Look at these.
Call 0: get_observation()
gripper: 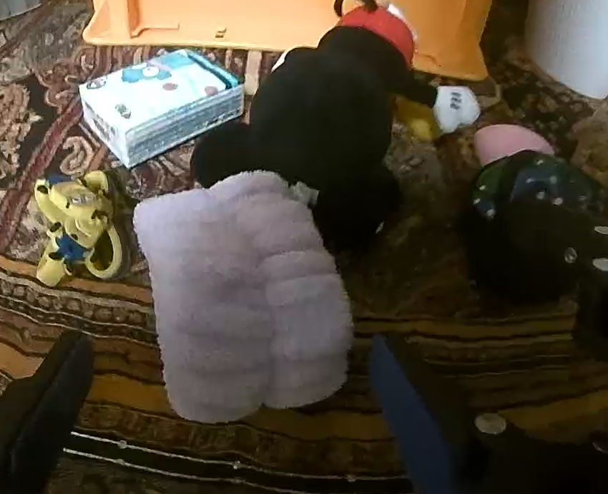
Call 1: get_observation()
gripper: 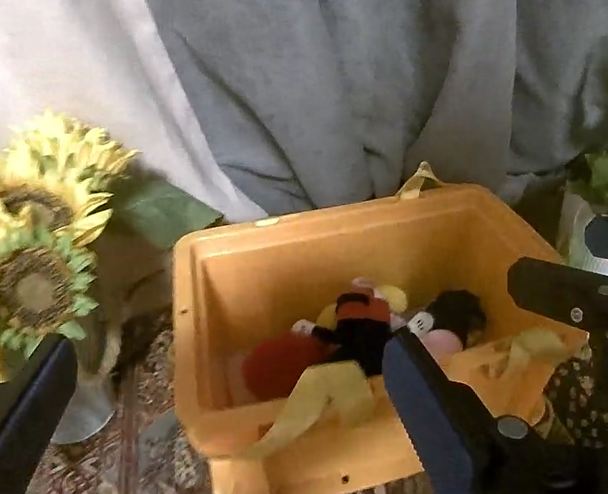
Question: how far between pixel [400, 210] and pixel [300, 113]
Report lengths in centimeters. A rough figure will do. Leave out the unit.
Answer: 12

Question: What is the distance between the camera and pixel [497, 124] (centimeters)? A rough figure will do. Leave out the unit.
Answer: 39

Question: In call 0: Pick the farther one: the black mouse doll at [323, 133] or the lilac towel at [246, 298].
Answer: black mouse doll

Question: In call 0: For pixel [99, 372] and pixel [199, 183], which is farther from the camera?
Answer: pixel [199, 183]

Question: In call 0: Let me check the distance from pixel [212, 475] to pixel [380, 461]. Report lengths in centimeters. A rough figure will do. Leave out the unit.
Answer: 5

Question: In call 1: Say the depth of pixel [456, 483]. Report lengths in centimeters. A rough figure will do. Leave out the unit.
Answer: 7

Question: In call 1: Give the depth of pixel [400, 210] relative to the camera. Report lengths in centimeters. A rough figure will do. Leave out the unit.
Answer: 39

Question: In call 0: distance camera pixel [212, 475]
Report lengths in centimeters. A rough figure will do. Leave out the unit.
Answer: 12

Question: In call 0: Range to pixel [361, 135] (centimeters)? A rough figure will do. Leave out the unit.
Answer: 18

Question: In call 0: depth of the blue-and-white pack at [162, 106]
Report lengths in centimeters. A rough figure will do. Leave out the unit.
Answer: 19

